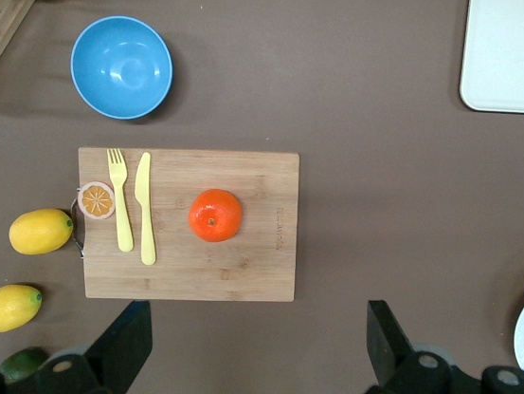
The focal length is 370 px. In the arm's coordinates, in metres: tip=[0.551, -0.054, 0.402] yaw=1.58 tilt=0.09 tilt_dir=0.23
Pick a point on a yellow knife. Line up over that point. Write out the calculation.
Yellow knife: at (142, 179)
Where the gripper would land: (271, 166)
Offset right in the image ≈ -0.193 m
Offset up in the image ≈ -0.014 m
Image right, in the arm's axes = (cos(yaw), sin(yaw)) = (cos(1.58), sin(1.58)) = (-0.009, 1.000)
Image up, in the arm's axes = (-sin(yaw), cos(yaw)) = (-1.000, -0.009)
Move = offset right × image right + offset up × image up = -0.193 × (-0.009, 1.000) + (-0.014) × (-1.000, -0.009) = (0.016, -0.193) m
New position = tip + move = (0.551, -0.054) + (0.016, -0.193) = (0.567, -0.247) m
Length of the move = √(0.016² + (-0.193)²) = 0.194 m
Lined up before the move (within 0.02 m)? 0.194 ≥ 0.02, so no
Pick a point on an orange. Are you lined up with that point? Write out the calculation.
Orange: at (216, 211)
Where the gripper would land: (271, 166)
Offset right in the image ≈ -0.076 m
Offset up in the image ≈ -0.050 m
Image right, in the arm's axes = (cos(yaw), sin(yaw)) = (cos(1.58), sin(1.58)) = (-0.009, 1.000)
Image up, in the arm's axes = (-sin(yaw), cos(yaw)) = (-1.000, -0.009)
Move = offset right × image right + offset up × image up = -0.076 × (-0.009, 1.000) + (-0.050) × (-1.000, -0.009) = (0.051, -0.076) m
New position = tip + move = (0.551, -0.054) + (0.051, -0.076) = (0.602, -0.130) m
Length of the move = √(0.051² + (-0.076)²) = 0.092 m
Lined up (within 0.02 m)? 0.092 ≥ 0.02, so no
